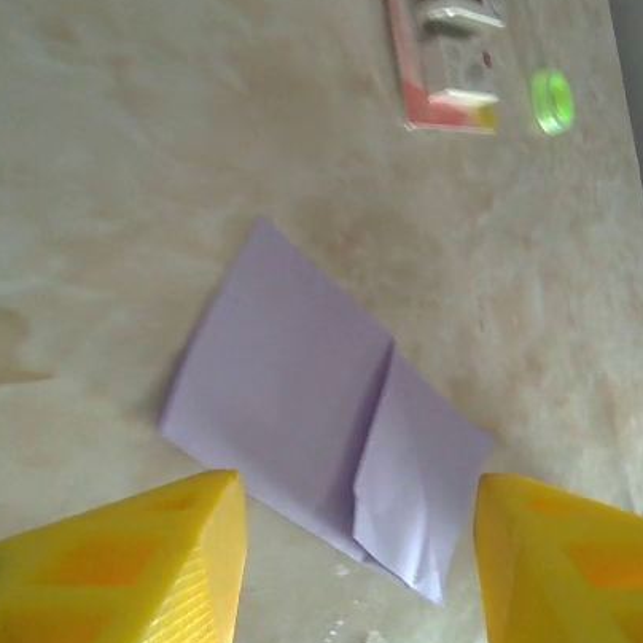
How far forward of the tool tip is the paper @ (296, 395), along the tool axis? (Unit: millimeters) Return JSON.

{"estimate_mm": 147}

Is the paper leftward or rightward of the gripper? Return JSON.

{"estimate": "left"}

